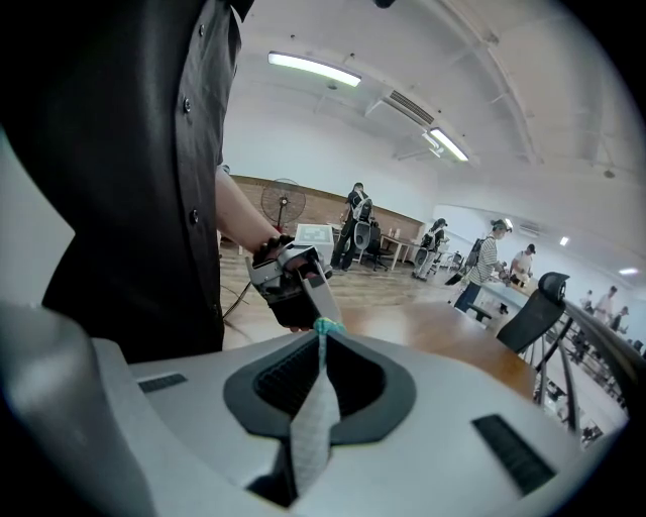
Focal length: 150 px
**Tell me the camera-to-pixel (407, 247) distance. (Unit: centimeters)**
434 centimetres.

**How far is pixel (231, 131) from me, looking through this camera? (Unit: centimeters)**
223 centimetres.

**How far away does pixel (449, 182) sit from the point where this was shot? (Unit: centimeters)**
337 centimetres.

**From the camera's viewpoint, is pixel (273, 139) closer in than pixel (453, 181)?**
Yes.

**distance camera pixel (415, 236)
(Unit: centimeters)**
424 centimetres.

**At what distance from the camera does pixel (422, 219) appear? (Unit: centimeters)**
401 centimetres.

